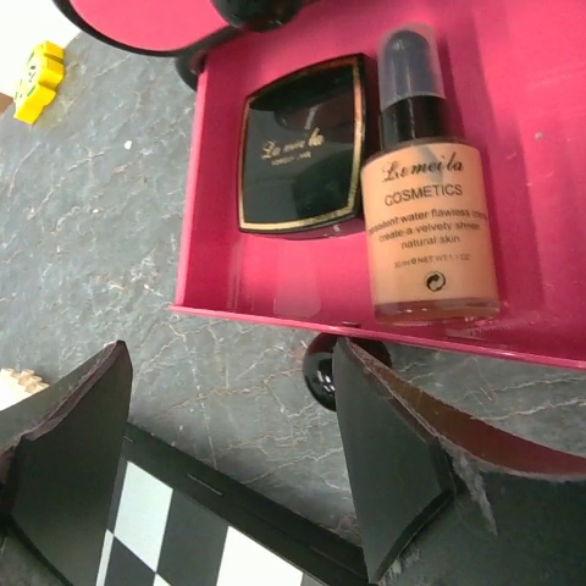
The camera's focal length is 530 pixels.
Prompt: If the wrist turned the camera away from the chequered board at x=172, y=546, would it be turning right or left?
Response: right

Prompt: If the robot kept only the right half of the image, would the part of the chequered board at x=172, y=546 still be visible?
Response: no

